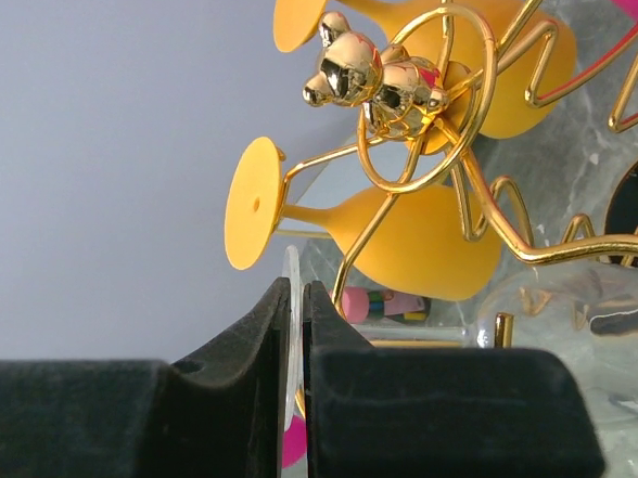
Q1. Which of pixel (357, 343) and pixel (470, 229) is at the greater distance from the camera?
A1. Pixel (470, 229) is more distant.

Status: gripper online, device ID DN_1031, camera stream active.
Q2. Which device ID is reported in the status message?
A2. The reported device ID is DN_1031.

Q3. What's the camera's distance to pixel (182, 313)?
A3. Looks like 84.7 cm.

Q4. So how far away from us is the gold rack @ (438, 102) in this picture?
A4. Approximately 14.3 cm.

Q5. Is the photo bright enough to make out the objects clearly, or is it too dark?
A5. It is bright enough to make out the objects clearly.

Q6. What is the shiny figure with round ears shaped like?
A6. A bear

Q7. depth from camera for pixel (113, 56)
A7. Its depth is about 53.7 cm.

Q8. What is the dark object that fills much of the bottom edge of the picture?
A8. It is the black gripper, with its two fingers.

